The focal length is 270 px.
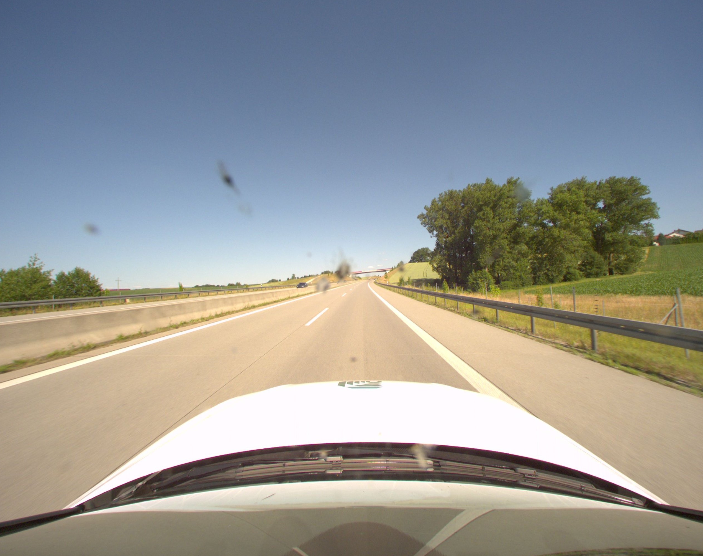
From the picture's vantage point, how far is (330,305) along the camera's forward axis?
55.1 ft

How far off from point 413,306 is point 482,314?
484 cm

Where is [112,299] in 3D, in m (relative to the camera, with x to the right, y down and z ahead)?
(-18.47, 1.62, 21.09)

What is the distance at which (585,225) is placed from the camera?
76.1 metres

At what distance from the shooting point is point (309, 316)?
11.9 meters

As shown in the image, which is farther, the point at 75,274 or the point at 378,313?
the point at 75,274

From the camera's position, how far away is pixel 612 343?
6382 millimetres

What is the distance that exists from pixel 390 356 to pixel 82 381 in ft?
16.9

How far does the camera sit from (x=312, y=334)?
7687mm

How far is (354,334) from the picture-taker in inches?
304

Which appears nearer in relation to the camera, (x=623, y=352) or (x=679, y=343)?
(x=679, y=343)

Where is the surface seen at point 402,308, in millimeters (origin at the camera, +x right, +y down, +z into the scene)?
(2813, 1652, 14796)

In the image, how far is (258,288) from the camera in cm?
5005

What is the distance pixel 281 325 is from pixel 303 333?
6.50 ft

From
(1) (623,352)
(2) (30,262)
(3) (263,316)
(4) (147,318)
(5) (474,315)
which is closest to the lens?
(1) (623,352)

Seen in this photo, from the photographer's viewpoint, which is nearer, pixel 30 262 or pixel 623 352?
pixel 623 352

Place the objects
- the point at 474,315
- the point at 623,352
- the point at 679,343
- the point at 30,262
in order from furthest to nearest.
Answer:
the point at 30,262 > the point at 474,315 > the point at 623,352 > the point at 679,343

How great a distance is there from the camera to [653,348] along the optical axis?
5.63 metres

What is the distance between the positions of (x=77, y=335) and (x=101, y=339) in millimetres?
498

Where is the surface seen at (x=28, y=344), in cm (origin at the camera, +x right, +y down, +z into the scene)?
(-647, 131, 549)

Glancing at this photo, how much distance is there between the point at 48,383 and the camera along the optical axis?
4333mm

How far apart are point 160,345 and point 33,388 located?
8.82ft

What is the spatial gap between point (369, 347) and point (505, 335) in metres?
3.92
